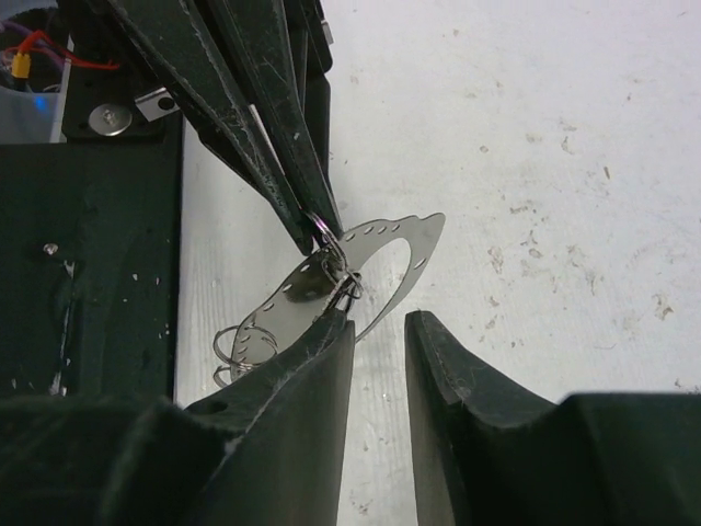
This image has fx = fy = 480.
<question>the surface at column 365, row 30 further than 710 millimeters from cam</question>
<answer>No.</answer>
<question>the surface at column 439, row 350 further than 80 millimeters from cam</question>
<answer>Yes.</answer>
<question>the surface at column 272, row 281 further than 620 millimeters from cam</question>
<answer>No.</answer>
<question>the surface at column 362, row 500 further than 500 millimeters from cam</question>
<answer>No.</answer>
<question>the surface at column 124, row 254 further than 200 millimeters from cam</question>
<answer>Yes.</answer>
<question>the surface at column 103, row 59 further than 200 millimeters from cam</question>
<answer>Yes.</answer>
